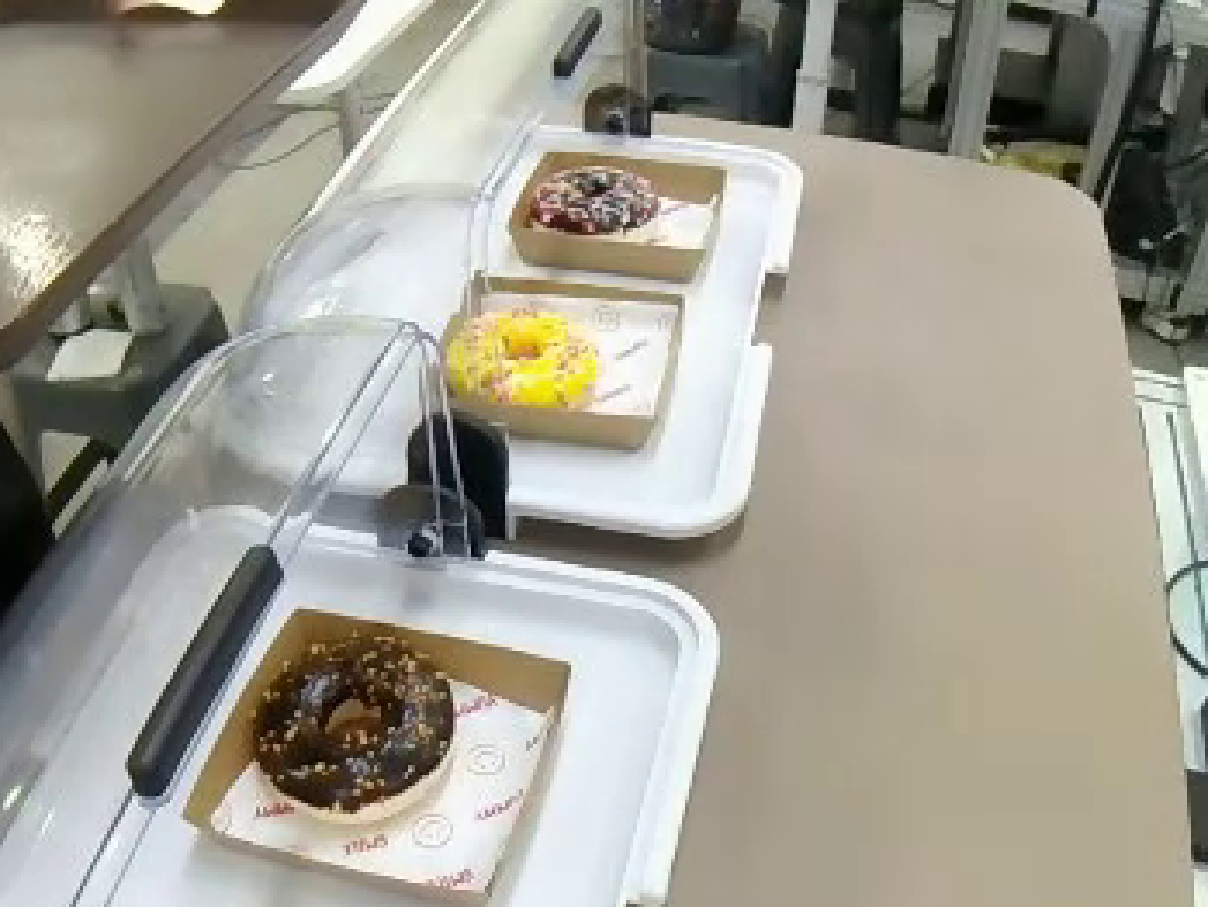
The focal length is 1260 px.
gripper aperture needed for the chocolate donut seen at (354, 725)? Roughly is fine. roughly 4 inches
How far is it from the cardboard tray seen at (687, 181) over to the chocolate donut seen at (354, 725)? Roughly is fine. ~22 inches
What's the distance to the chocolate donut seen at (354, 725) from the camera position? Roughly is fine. About 22 inches.
